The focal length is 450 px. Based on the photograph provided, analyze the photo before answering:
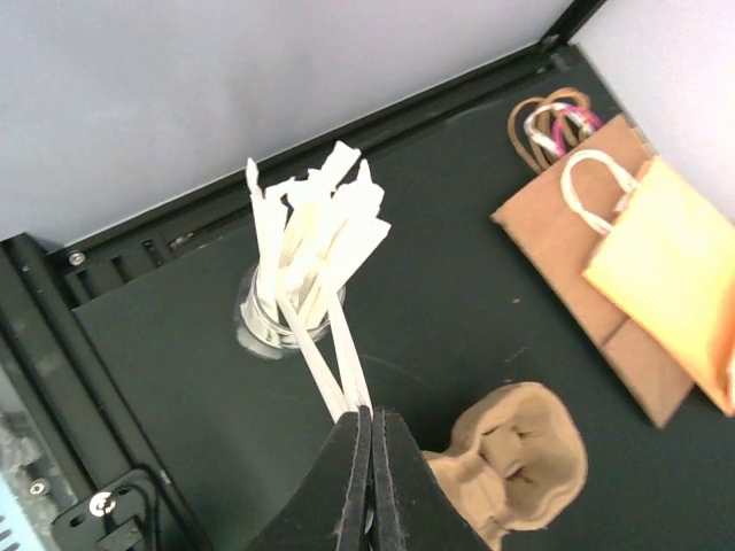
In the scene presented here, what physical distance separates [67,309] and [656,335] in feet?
1.967

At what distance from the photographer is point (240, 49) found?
32.4cm

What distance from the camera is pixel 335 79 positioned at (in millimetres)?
439

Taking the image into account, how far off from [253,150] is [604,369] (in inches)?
17.96

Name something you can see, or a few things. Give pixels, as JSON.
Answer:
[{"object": "glass jar", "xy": [267, 320]}]

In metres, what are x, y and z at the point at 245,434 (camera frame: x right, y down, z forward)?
(-0.105, 0.133, 0.383)

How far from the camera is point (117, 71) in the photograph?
10.97 inches

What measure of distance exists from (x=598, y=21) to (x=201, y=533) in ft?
2.564

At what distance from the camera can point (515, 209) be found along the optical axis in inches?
19.90

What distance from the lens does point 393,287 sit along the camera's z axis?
0.460m

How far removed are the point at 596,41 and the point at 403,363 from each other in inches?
22.01

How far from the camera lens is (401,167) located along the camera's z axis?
0.502m

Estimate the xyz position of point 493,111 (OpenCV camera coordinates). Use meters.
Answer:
(0.156, -0.210, 0.565)

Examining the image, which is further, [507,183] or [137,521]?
[507,183]

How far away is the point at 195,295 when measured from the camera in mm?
401

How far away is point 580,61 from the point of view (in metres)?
0.663

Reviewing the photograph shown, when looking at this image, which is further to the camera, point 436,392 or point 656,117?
point 656,117

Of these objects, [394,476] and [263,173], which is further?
[263,173]
